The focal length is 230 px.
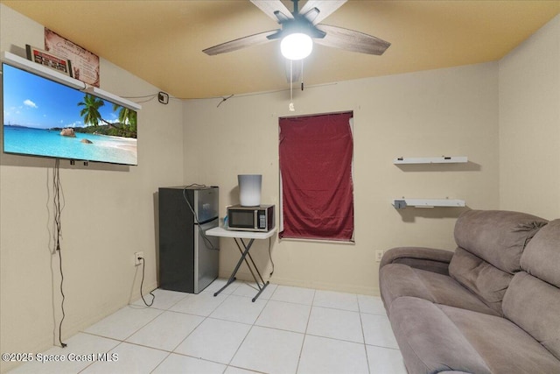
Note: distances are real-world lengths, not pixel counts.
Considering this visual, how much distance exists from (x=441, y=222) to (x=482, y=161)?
0.73 metres

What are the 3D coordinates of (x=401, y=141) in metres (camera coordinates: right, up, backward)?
(1.34, 0.50, -2.49)

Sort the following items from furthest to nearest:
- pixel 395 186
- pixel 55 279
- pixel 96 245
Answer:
pixel 395 186 → pixel 96 245 → pixel 55 279

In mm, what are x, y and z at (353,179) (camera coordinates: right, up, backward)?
(861, 93, -2662)

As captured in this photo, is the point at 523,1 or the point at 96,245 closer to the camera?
the point at 523,1

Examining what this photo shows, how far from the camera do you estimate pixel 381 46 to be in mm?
1526

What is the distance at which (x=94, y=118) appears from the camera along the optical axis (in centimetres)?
191

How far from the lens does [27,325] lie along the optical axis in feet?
5.27

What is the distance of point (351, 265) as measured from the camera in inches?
105

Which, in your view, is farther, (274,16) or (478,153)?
(478,153)

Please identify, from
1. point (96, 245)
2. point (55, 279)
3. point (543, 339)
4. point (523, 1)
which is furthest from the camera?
point (96, 245)

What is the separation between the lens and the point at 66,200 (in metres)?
1.85

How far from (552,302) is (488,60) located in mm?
2221

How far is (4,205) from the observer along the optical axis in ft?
4.92

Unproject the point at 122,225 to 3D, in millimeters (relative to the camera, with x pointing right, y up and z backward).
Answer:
(-1645, -401, -2354)

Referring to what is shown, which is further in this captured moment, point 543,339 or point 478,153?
point 478,153

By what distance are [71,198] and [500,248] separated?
331cm

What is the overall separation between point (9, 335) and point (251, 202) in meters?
2.04

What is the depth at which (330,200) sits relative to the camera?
2.72 m

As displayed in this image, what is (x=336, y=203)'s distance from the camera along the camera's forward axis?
271 cm

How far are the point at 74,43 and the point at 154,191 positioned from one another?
1.54 m

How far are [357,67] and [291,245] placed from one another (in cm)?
214

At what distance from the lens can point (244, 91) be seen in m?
2.91
